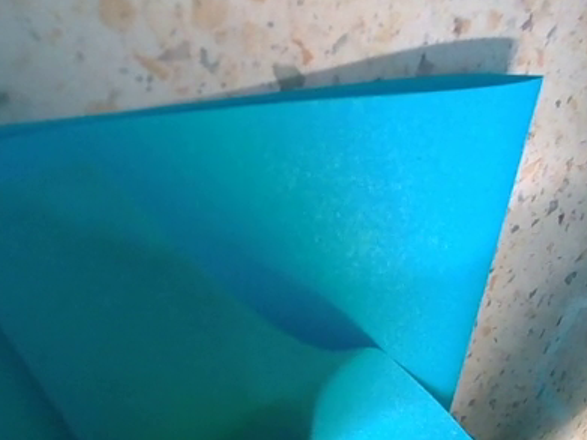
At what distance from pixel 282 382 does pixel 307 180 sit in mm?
28

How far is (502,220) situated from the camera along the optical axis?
9.6cm

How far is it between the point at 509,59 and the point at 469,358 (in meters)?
0.057

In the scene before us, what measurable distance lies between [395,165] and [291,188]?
1.6 cm

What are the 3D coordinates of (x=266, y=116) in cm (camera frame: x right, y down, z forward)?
(-0.3, -1.1, 6.2)

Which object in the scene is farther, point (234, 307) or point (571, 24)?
point (571, 24)

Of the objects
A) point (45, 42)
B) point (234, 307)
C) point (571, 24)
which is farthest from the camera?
point (571, 24)

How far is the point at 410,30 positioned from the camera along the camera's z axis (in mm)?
72

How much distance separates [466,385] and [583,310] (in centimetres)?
4.3

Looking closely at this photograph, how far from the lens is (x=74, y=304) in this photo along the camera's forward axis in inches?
2.21

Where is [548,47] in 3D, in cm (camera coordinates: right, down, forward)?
(3.9, -2.6, 9.0)

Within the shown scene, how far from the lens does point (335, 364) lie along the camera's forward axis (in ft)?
0.274

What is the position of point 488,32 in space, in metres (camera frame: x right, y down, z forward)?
(0.026, -0.025, 0.080)

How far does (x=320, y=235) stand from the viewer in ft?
0.238

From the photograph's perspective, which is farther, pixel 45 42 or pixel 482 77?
pixel 482 77

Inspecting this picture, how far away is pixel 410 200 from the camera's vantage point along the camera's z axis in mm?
80

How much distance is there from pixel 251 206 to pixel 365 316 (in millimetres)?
29

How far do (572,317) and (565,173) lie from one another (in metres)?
0.046

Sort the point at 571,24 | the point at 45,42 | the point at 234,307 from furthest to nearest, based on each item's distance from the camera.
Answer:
the point at 571,24 > the point at 234,307 > the point at 45,42

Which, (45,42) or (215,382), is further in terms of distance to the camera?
(215,382)

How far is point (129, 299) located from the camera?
60 mm

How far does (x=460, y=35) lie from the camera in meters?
0.077

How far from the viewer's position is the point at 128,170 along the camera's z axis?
5.4 centimetres
